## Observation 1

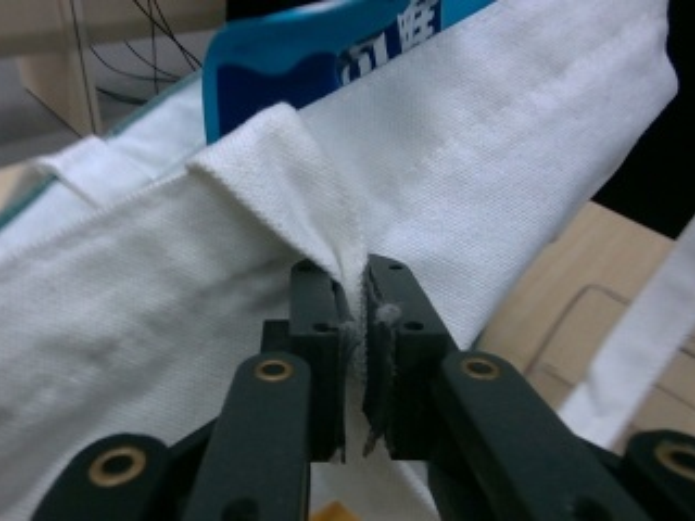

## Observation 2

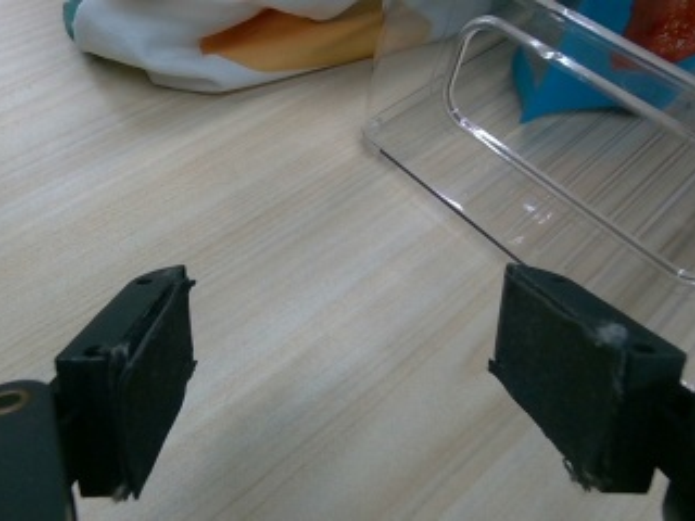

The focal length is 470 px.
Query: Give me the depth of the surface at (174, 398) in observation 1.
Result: That's 10.9 cm.
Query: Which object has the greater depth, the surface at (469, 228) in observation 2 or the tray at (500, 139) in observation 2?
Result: That would be the tray at (500, 139) in observation 2.
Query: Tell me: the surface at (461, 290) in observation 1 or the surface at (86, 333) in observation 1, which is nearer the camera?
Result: Looks like the surface at (86, 333) in observation 1.
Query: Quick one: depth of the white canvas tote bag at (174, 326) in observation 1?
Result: Maybe 10.5 cm.
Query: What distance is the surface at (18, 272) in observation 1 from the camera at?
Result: That's 9.0 cm.
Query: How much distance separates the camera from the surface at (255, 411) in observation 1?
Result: About 6.0 cm from the camera.
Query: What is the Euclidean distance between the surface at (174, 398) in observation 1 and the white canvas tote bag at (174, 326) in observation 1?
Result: Straight line: 1.8 cm.
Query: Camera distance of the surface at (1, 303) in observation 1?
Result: The camera is 8.8 cm from the surface at (1, 303) in observation 1.
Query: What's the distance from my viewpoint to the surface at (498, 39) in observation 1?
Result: That's 16.6 cm.
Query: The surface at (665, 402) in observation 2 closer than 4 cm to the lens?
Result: no
